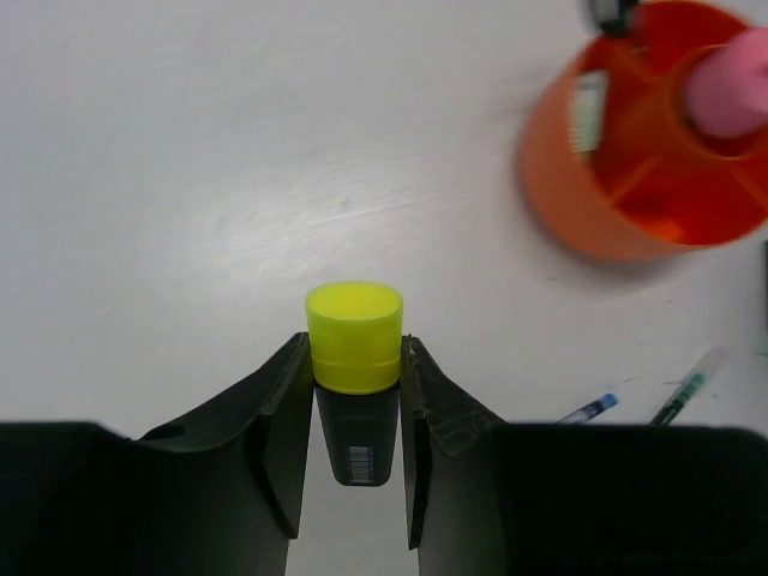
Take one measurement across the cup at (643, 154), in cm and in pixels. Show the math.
Real span: about 13.0 cm
Opposite edges: (622, 33), (661, 257)
Apparent span = sqrt((661 - 622)^2 + (257 - 33)^2) = 227 px
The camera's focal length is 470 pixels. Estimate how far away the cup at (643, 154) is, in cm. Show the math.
Distance from the camera = focal length * real span / apparent span = 470 * 13.0 / 227 = 26.9 cm
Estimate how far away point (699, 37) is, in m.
0.289
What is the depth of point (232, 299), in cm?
33.3
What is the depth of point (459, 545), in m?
0.058
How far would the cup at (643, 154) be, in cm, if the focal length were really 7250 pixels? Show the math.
Distance from the camera = focal length * real span / apparent span = 7250 * 13.0 / 227 = 415.2 cm
